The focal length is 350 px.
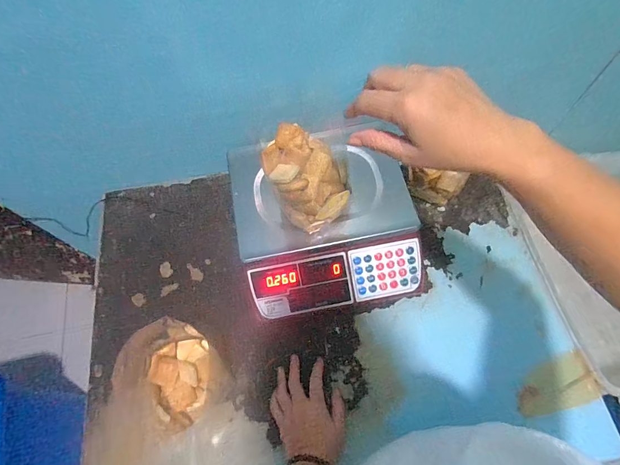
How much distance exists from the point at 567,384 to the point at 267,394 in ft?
1.55

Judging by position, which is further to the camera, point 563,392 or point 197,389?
point 563,392

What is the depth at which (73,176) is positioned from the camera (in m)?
0.74

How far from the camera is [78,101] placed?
695 millimetres

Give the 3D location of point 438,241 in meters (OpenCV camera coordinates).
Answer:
(0.241, 0.017, 0.654)

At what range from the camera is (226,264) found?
2.139 ft

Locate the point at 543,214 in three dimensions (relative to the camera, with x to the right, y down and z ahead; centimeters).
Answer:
(18.5, -1.5, 27.6)

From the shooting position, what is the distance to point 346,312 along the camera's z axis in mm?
605

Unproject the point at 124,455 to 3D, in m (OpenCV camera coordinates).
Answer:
(-0.288, 0.346, 0.538)

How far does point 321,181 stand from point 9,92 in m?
0.63

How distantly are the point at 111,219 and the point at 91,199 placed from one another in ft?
0.41

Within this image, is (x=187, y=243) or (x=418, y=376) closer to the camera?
(x=418, y=376)

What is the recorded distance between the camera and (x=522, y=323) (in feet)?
1.94

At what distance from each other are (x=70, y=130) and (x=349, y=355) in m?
0.71

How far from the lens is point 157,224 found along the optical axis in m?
0.69

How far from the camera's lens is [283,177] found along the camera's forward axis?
45.9cm

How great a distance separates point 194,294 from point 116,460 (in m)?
0.27

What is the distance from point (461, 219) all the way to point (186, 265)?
53.8cm

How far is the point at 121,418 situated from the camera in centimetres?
55.3

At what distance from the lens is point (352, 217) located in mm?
631

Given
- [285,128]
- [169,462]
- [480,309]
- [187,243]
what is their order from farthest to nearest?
[187,243] > [480,309] > [169,462] > [285,128]

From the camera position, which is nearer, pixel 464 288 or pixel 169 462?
pixel 169 462

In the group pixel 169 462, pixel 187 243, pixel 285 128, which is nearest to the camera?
pixel 285 128
